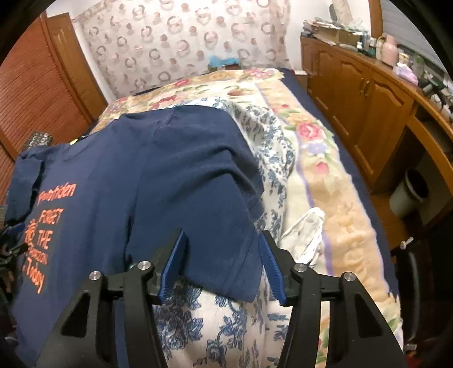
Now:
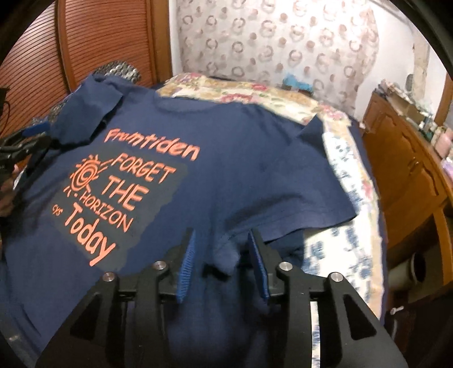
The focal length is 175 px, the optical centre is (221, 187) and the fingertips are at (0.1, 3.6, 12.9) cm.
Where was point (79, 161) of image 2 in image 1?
[26, 228]
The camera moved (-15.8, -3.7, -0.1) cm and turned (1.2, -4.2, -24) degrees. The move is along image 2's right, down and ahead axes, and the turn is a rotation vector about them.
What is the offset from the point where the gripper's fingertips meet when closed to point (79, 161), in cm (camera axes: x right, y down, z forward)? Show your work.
Same point in image 1: (26, 228)
Lens distortion: too large to triangulate
Depth ~ 20.0 cm
Right of the camera ~ -21.6 cm
Down from the camera ~ -3.9 cm
Offset = (right, down, depth) - fingertips = (-21.6, -3.9, 20.0) - (0.1, 3.6, 12.9) = (-21.7, -7.5, 7.1) cm
Is that point where the fingertips would close? no
